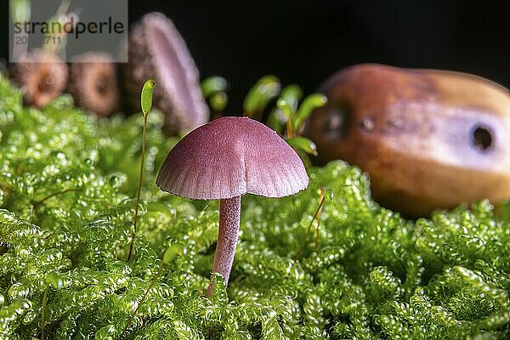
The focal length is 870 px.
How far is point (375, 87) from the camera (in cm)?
13.0
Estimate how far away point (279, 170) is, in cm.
8.1
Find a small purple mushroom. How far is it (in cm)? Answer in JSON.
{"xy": [232, 173], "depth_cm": 7.9}
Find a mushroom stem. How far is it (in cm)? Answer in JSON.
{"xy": [226, 238], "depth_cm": 8.7}
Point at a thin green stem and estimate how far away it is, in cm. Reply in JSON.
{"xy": [139, 191], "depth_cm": 9.0}
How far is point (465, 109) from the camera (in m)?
0.13
